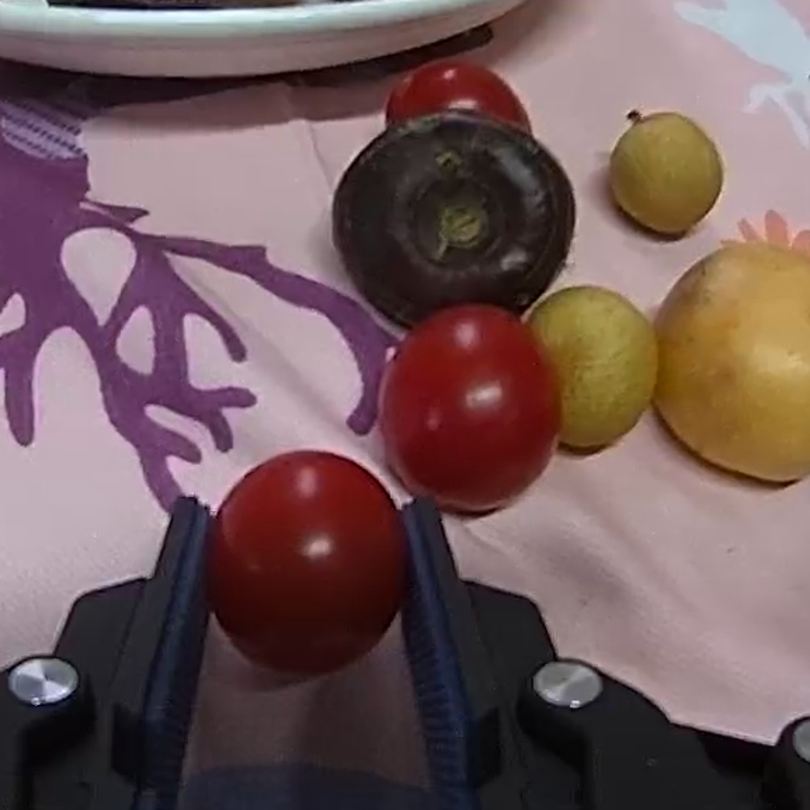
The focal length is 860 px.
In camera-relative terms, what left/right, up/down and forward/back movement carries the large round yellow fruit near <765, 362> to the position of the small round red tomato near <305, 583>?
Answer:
left 7.8 centimeters, down 2.4 centimeters, back 2.8 centimeters
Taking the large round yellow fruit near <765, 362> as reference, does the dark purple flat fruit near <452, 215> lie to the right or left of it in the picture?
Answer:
left
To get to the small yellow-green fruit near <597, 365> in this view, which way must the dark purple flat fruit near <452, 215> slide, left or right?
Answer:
right
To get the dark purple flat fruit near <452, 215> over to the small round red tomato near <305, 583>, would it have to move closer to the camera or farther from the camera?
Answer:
closer
